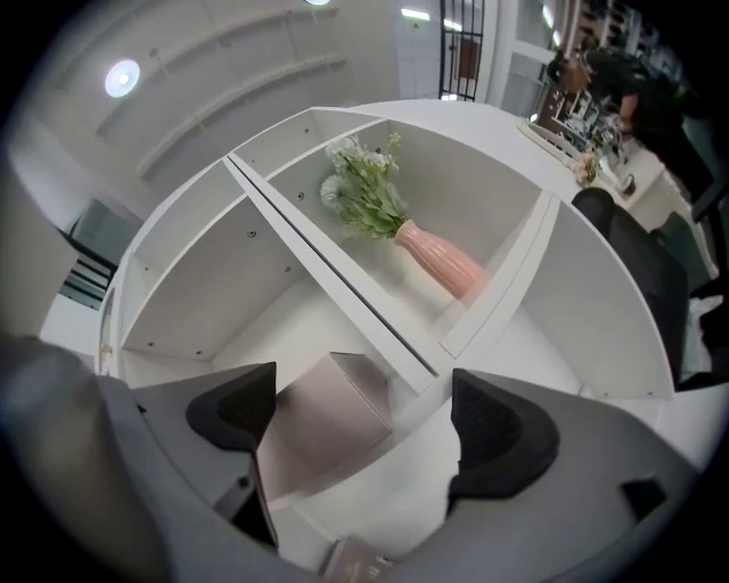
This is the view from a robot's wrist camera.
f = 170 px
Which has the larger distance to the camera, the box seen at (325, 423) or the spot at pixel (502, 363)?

The spot at pixel (502, 363)

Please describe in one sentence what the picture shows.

A fisheye view from a gripper shows a white compartmented shelf holding a pink vase of artificial-looking flowers and a pale pinkish box, with a person at a cluttered table in the background.

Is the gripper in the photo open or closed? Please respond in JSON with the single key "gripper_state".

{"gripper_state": "open"}

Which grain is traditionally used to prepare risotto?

Short-grain rice, such as Arborio.

